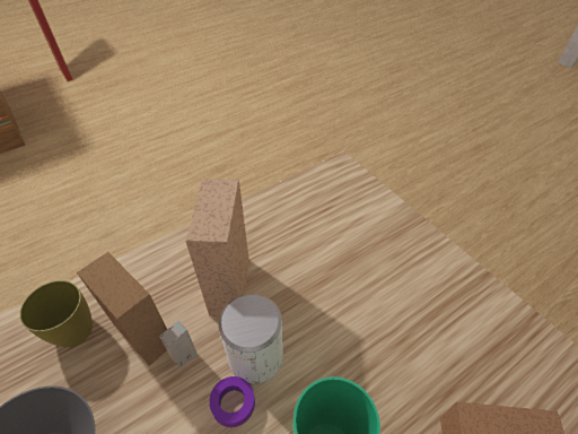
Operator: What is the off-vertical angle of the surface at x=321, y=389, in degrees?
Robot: About 2 degrees.
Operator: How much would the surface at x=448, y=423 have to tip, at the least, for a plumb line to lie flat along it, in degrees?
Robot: About 0 degrees.
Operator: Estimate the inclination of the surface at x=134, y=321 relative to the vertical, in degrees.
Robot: About 0 degrees.
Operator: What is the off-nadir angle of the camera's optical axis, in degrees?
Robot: About 41 degrees.
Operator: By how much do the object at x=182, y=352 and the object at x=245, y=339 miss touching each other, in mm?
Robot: About 44 mm.
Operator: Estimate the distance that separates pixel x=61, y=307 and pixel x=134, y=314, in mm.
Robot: About 190 mm.
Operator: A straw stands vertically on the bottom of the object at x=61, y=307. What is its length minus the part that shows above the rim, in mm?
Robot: About 70 mm.
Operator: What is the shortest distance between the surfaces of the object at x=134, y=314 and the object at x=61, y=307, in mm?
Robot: About 18 mm.
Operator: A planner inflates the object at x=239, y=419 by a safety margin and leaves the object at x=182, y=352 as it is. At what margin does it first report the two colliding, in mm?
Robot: About 57 mm.
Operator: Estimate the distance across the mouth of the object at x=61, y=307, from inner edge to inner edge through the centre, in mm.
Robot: About 71 mm.
